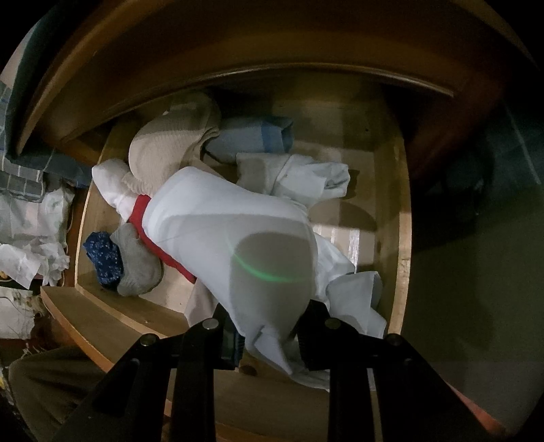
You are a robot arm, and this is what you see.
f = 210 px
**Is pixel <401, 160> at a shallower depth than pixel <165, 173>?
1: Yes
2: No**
1

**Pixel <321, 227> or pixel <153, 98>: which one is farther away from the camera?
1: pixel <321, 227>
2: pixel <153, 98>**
1

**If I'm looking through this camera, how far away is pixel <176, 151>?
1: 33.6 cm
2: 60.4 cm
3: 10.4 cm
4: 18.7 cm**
4

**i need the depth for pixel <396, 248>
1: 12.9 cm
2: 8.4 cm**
1

